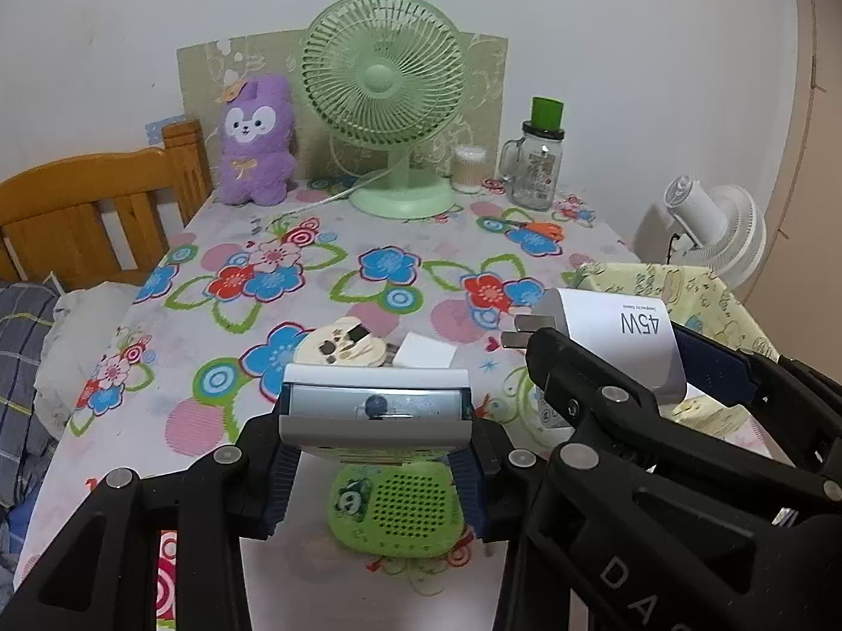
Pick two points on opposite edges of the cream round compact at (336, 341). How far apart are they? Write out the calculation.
Actual size ~ 7.5 cm
Edges: (301, 341), (384, 341)
Size in pixels = 384 - 301 = 83 px
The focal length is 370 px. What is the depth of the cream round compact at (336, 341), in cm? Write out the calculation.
Distance = focal length * actual size / size in pixels = 370 * 7.5 / 83 = 33.4 cm
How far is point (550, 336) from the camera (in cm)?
10.4
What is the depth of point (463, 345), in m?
0.341
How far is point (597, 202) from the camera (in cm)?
71.9
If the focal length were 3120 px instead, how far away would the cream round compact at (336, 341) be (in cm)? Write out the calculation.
Distance = focal length * actual size / size in pixels = 3120 * 7.5 / 83 = 281.9 cm
